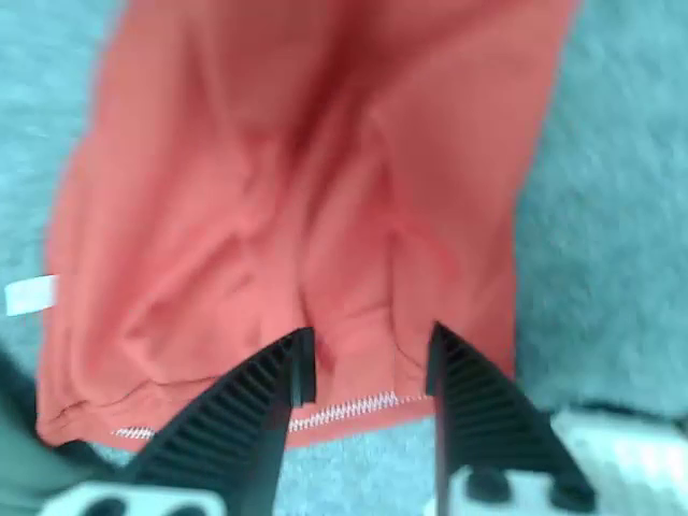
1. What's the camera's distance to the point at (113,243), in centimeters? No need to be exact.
Approximately 21 cm.
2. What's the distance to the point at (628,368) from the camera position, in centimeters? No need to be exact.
Approximately 21 cm.
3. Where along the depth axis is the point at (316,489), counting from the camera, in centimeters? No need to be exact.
Approximately 25 cm.
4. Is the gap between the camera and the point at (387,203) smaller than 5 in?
No.
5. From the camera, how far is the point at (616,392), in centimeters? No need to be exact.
Approximately 21 cm.
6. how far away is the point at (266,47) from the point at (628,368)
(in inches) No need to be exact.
Approximately 8 in.
